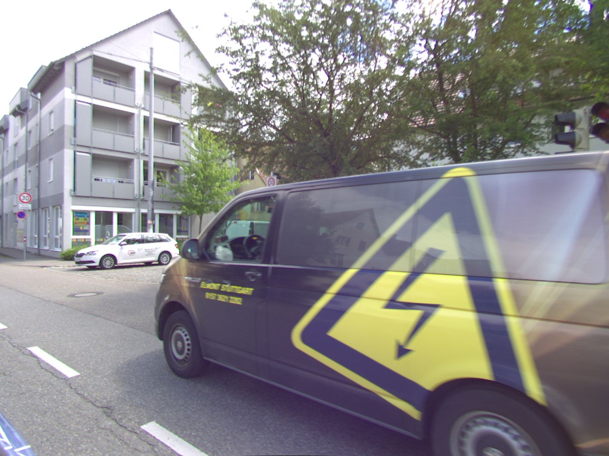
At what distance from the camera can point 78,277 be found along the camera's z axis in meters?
12.9

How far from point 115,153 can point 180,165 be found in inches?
155

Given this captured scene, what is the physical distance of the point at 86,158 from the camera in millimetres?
21801

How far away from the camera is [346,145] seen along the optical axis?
29.5 feet

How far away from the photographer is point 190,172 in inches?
927

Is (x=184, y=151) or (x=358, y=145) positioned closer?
(x=358, y=145)

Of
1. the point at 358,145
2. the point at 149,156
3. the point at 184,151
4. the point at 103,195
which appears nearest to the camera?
the point at 358,145

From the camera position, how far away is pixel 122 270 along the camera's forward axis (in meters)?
15.4

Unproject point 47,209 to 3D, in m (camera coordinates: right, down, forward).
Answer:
(-16.46, -1.15, 23.75)

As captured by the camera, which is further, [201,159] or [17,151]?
[17,151]

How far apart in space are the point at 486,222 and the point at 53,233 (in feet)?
86.9

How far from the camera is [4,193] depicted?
35.2 meters

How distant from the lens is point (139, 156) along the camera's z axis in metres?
24.1

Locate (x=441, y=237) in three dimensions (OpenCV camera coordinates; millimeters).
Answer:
(786, 55, 2213)

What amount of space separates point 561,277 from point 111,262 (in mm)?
15786

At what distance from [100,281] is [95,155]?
44.1 feet

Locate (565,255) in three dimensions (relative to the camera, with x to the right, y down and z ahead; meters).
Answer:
(1.24, 0.13, 1.84)

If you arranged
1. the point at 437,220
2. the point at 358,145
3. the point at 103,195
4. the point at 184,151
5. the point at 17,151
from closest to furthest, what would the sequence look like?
the point at 437,220, the point at 358,145, the point at 103,195, the point at 184,151, the point at 17,151

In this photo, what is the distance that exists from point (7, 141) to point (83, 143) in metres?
19.8

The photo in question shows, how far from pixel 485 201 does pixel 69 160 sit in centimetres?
2418

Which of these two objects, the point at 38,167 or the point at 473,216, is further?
the point at 38,167

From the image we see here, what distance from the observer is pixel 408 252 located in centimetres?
231

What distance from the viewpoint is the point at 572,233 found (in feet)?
5.98
